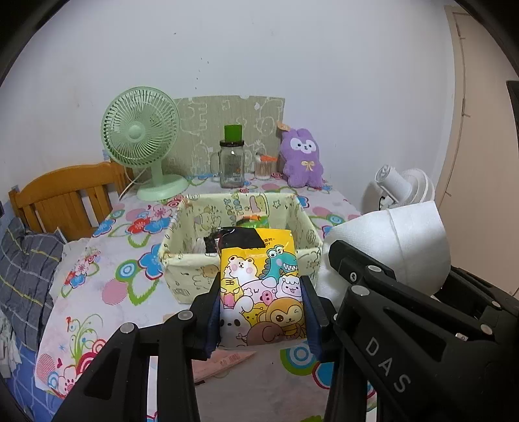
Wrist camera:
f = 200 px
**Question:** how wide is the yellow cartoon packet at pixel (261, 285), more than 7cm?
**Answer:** nope

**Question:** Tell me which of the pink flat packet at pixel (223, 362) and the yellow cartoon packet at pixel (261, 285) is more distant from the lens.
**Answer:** It's the pink flat packet.

